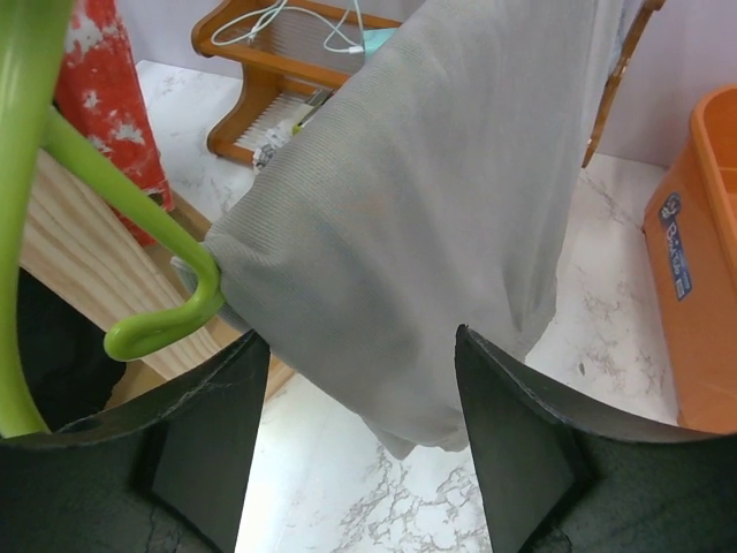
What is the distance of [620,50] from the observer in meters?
0.42

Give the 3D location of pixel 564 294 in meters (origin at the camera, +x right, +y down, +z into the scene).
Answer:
(0.234, 0.020, 0.530)

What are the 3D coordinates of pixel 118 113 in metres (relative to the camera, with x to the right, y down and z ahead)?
(-0.208, -0.137, 0.373)

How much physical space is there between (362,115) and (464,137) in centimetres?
4.7

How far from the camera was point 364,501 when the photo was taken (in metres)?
0.42

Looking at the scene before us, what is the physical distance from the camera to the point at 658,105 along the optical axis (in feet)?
1.87

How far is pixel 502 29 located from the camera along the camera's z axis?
0.498 feet

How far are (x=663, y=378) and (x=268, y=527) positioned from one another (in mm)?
428

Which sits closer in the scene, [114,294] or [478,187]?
[478,187]

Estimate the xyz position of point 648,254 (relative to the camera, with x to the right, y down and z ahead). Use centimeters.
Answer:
(34.3, -2.9, 54.1)

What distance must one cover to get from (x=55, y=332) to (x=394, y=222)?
0.35m

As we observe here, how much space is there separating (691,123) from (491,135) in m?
0.41

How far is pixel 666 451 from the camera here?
0.04m

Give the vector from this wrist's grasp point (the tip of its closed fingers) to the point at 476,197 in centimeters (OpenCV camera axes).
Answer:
(4.5, -5.2, 2.7)

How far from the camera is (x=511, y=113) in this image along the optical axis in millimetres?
174

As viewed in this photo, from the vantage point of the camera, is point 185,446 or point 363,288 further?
point 363,288

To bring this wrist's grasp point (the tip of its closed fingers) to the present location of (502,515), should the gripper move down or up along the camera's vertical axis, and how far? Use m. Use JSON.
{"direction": "down", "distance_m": 0.033}

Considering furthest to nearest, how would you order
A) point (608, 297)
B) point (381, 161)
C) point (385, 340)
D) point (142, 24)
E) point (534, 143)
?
point (142, 24)
point (608, 297)
point (534, 143)
point (385, 340)
point (381, 161)

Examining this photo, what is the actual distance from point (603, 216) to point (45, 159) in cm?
60.4

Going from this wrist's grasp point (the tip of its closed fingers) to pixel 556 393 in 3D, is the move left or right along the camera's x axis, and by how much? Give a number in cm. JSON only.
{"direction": "right", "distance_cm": 4.1}

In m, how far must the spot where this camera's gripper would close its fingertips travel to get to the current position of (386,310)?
0.01

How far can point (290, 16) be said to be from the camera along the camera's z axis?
580 mm

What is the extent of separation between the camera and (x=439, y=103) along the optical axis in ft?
0.45

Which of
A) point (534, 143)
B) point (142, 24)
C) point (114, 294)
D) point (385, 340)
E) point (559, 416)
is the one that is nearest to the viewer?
point (559, 416)

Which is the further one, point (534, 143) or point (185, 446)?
point (534, 143)

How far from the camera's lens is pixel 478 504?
1.366 feet

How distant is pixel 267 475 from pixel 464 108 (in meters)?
0.40
